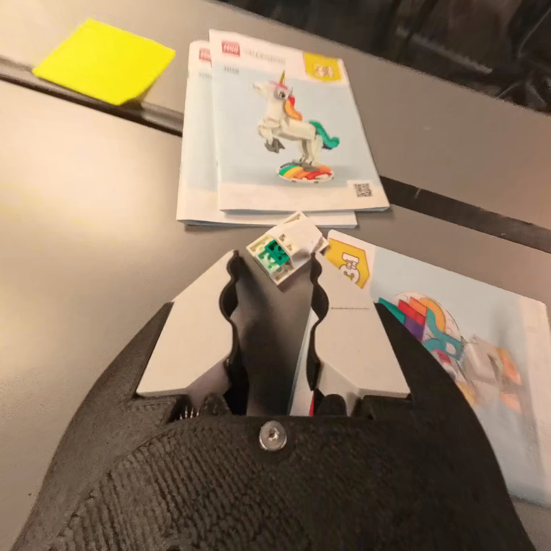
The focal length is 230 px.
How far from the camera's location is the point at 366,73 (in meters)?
0.231

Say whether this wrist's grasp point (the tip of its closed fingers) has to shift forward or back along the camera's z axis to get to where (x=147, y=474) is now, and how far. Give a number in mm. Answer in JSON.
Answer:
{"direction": "back", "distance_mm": 109}

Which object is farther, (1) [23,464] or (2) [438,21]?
(2) [438,21]

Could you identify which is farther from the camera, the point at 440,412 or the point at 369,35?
the point at 369,35

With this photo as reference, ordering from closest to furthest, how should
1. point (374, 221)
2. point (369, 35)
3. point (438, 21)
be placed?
point (374, 221)
point (369, 35)
point (438, 21)

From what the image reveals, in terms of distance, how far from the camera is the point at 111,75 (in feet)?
0.608

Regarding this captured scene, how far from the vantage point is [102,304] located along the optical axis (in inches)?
5.29

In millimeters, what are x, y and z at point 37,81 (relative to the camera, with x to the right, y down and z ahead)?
(-180, -147, 175)

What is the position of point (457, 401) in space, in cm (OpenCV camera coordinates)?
(4.7, 3.3, 6.0)

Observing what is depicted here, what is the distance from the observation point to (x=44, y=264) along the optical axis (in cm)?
13.7

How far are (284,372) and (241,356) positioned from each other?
0.027 meters

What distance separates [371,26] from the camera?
1.569 meters

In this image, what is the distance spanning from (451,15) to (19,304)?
3.072 m

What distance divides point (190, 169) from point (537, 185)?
0.308 metres

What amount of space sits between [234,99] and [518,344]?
27.8cm

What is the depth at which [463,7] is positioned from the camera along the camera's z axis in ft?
6.194

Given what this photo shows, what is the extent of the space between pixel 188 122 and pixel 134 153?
1.81 inches

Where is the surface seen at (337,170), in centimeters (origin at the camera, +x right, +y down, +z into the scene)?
(4.9, -8.3, 18.3)

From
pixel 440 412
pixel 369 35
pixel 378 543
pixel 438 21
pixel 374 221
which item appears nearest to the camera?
pixel 378 543

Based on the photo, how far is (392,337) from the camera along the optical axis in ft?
0.257

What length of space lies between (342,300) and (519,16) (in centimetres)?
195.1

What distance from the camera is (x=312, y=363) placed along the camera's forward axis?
0.073 m

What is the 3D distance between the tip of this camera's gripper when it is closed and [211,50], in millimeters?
191

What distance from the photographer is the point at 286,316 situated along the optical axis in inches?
5.79

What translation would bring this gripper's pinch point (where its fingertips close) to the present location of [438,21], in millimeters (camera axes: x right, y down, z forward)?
(1251, -1934, 1616)

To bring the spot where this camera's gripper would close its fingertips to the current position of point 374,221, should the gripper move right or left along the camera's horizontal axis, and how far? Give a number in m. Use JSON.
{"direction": "right", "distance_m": 0.077}

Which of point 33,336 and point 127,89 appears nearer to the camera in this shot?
point 33,336
